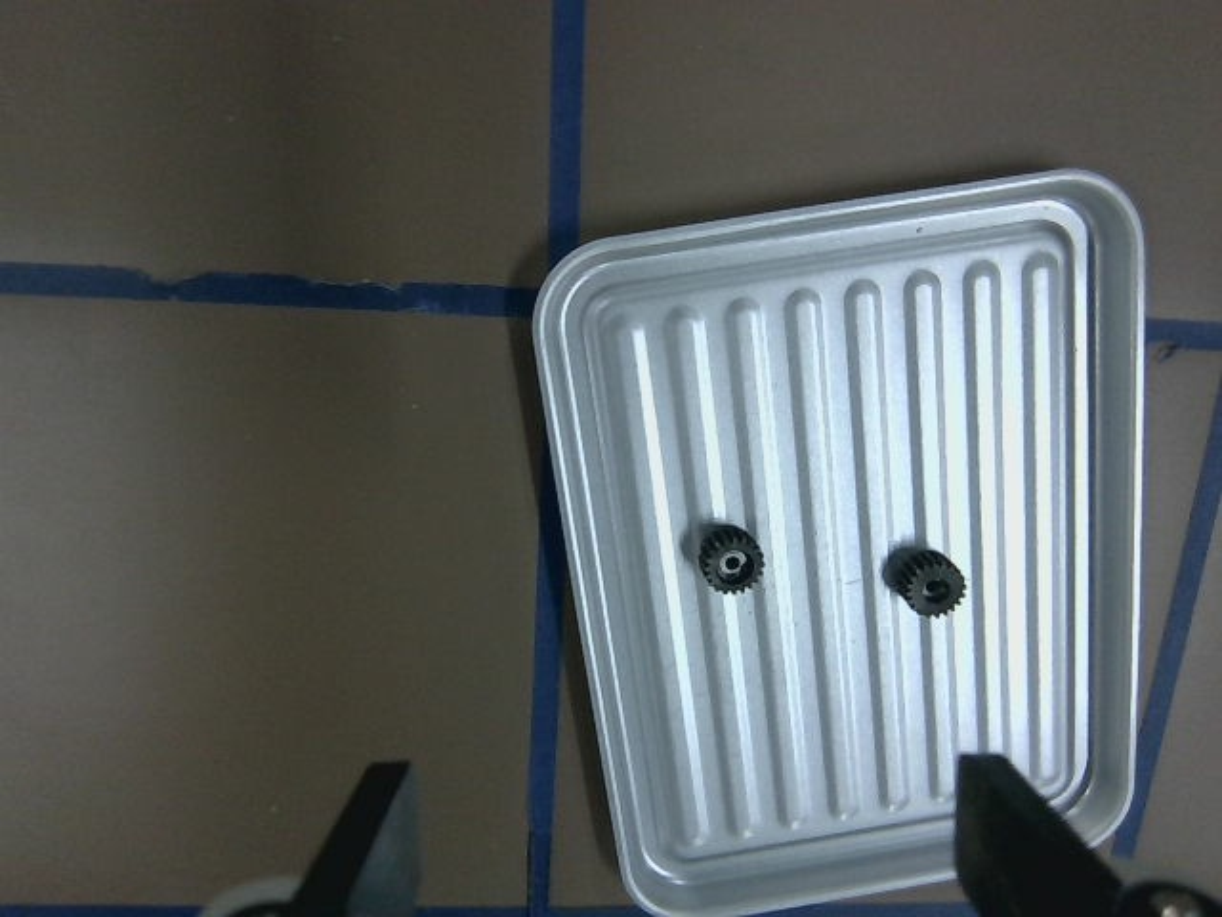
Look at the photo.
Which object has the smaller footprint in reality, the small black bearing gear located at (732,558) or the ribbed silver tray located at (860,381)?
Answer: The small black bearing gear
In the image, is the ribbed silver tray located at (860,381) up or down from the small black bearing gear?
Answer: Up
